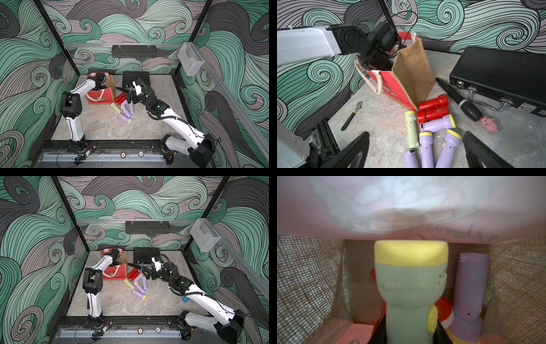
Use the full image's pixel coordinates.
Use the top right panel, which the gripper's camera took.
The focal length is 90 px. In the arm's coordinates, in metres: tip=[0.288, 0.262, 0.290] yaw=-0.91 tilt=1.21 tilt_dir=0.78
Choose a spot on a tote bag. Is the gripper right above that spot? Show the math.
Tote bag: pixel (408, 75)
Going straight down, the gripper lands at: (439, 161)
Error right in the picture ≈ -0.064 m
Error up in the picture ≈ 0.231 m
Picture right, in the arm's axes = (cos(yaw), sin(yaw)) = (cos(-0.91), sin(-0.91)) = (0.614, -0.790)
Picture up, in the arm's axes = (-sin(yaw), cos(yaw)) = (0.790, 0.614)
Move = error right * picture right + error up * picture up = -0.064 * (0.614, -0.790) + 0.231 * (0.790, 0.614) = (0.143, 0.192) m
Goal = tip + move = (0.288, 0.262) + (0.143, 0.192) = (0.431, 0.454) m
Distance to move = sqrt(0.143^2 + 0.192^2) = 0.239 m
Lined up (within 0.02 m)? 0.239 >= 0.02, so no
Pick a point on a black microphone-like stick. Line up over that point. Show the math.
Black microphone-like stick: pixel (458, 98)
Going straight down, the gripper lands at: (439, 161)
Error right in the picture ≈ 0.104 m
Error up in the picture ≈ 0.176 m
Picture right, in the arm's axes = (cos(yaw), sin(yaw)) = (cos(-0.91), sin(-0.91)) = (0.614, -0.790)
Picture up, in the arm's axes = (-sin(yaw), cos(yaw)) = (0.790, 0.614)
Move = error right * picture right + error up * picture up = 0.104 * (0.614, -0.790) + 0.176 * (0.790, 0.614) = (0.203, 0.026) m
Goal = tip + move = (0.288, 0.262) + (0.203, 0.026) = (0.491, 0.288) m
Distance to move = sqrt(0.203^2 + 0.026^2) = 0.205 m
Lined up already (within 0.02 m)? 0.205 >= 0.02, so no
